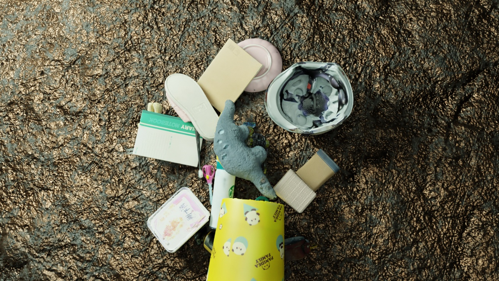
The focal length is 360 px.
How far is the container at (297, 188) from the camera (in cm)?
110.8
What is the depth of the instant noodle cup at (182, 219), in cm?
112.9
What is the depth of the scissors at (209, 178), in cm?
115.5
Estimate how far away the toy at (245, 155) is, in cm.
108.2
